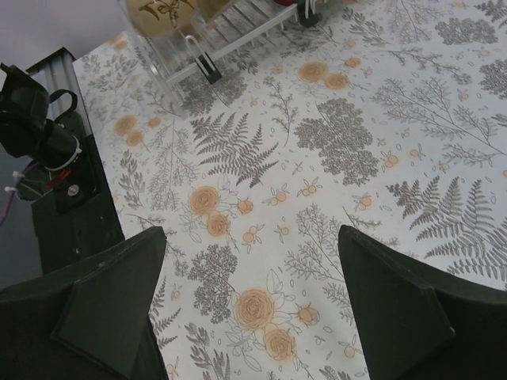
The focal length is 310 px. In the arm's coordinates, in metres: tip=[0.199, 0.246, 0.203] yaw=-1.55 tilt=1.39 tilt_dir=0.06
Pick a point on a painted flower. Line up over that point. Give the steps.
Painted flower: at (203, 201)
Where the gripper would land: (302, 303)
Gap right in the image ≈ -0.114 m
Gap up in the image ≈ 0.126 m
Image right, in the arm's axes = (cos(yaw), sin(yaw)) = (cos(-1.55), sin(-1.55)) = (0.021, -1.000)
Image up, in the arm's axes = (-sin(yaw), cos(yaw)) = (1.000, 0.021)
Move = gap right × image right + gap up × image up = -0.114 × (0.021, -1.000) + 0.126 × (1.000, 0.021) = (0.124, 0.117) m
Goal = tip + move = (0.199, 0.246) + (0.124, 0.117) = (0.323, 0.363) m
Distance to move = √(0.124² + 0.117²) = 0.170 m
Lined up before the move (within 0.02 m)? 0.170 ≥ 0.02, so no
